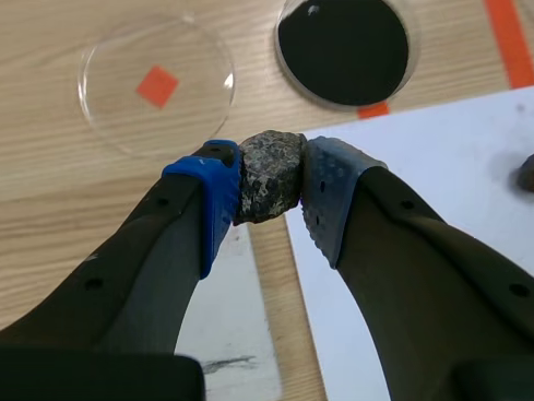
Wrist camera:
What size is the dark speckled mineral along its longest edge?
30 millimeters
Give your best guess for how wide the red square is.
19 millimeters
which is nearer, the dark speckled mineral or the red square
The dark speckled mineral
Please tell me the depth of the white streak plate as seen from the camera.
223 millimeters
